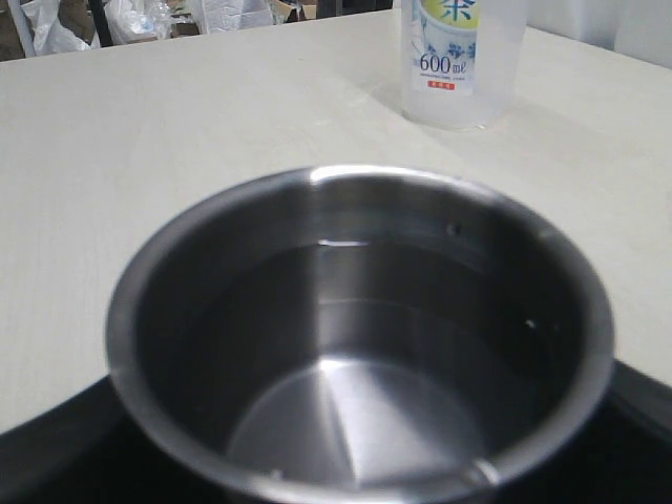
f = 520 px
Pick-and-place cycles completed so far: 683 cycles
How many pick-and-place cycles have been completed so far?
683 cycles have been completed so far.
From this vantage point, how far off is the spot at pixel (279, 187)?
about 0.118 m
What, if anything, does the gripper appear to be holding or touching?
It appears to be holding a round, shiny metal cup.
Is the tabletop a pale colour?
Yes, the tabletop is a pale, off-white colour.
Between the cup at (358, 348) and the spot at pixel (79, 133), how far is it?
about 0.287 m
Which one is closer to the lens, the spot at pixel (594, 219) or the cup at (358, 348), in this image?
the cup at (358, 348)
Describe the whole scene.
A shiny metal cup with a round, open top fills the foreground, with dark gripper parts on either side of it. Behind it is a pale tabletop with a translucent, labelled container standing on it. Some clear plastic bags and other clutter can be seen beyond the table's far edge.
